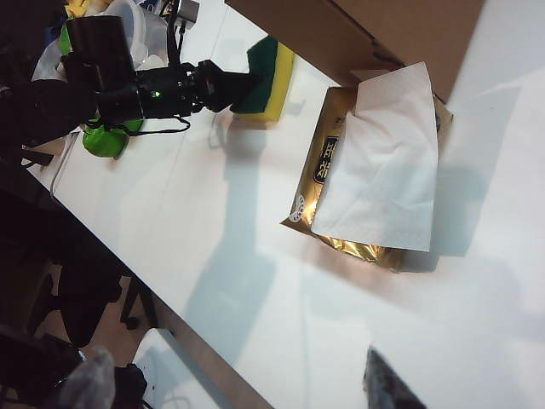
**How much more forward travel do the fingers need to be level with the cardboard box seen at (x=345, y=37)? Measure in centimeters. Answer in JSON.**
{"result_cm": 22.0}

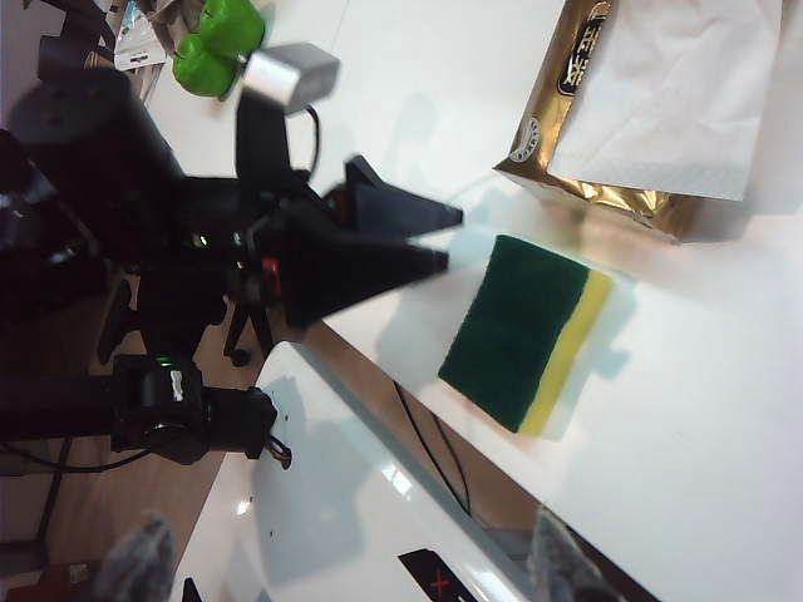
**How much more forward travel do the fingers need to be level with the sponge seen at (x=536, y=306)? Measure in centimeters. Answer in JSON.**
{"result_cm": 21.5}

